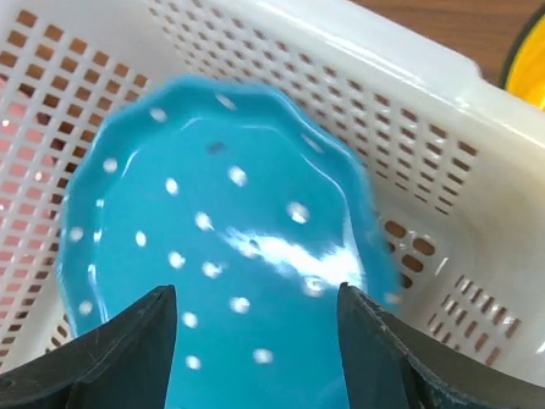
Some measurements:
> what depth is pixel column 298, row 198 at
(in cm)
22.2
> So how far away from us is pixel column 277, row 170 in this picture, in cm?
22.6
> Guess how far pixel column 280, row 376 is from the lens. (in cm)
22.6
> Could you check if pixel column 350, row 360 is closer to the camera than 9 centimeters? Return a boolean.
False
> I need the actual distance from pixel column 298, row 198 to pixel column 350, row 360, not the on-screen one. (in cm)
10.7
